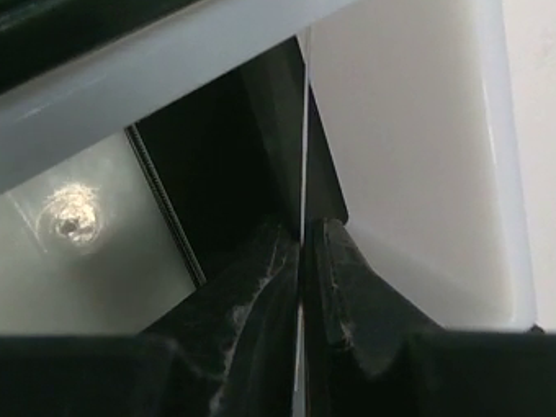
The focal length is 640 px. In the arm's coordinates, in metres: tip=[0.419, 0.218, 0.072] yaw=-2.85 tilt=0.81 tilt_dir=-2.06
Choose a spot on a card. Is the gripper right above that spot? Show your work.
Card: at (303, 141)
Going straight down, the gripper lands at: (214, 170)
Offset right in the picture ≈ 0.023 m
Offset up in the picture ≈ 0.008 m
Picture right, in the arm's axes = (cos(yaw), sin(yaw)) = (cos(-2.85), sin(-2.85)) = (-0.958, -0.287)
Picture up, in the arm's axes = (-sin(yaw), cos(yaw)) = (0.287, -0.958)
Move = offset right * picture right + offset up * picture up = 0.023 * (-0.958, -0.287) + 0.008 * (0.287, -0.958) = (-0.020, -0.014) m
Target = tip + move = (0.419, 0.218) + (-0.020, -0.014) = (0.399, 0.204) m
Distance to move = sqrt((-0.020)^2 + (-0.014)^2) = 0.024 m
Lined up (within 0.02 m)? 0.024 >= 0.02, so no
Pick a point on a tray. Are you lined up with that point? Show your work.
Tray: at (496, 133)
Going straight down, the gripper lands at: (214, 170)
Offset right in the picture ≈ 0.034 m
Offset up in the picture ≈ 0.023 m
Picture right, in the arm's axes = (cos(yaw), sin(yaw)) = (cos(-2.85), sin(-2.85)) = (-0.958, -0.287)
Picture up, in the arm's axes = (-sin(yaw), cos(yaw)) = (0.287, -0.958)
Move = offset right * picture right + offset up * picture up = 0.034 * (-0.958, -0.287) + 0.023 * (0.287, -0.958) = (-0.026, -0.032) m
Target = tip + move = (0.419, 0.218) + (-0.026, -0.032) = (0.393, 0.186) m
Distance to move = sqrt((-0.026)^2 + (-0.032)^2) = 0.041 m
Lined up (within 0.02 m)? 0.041 >= 0.02, so no
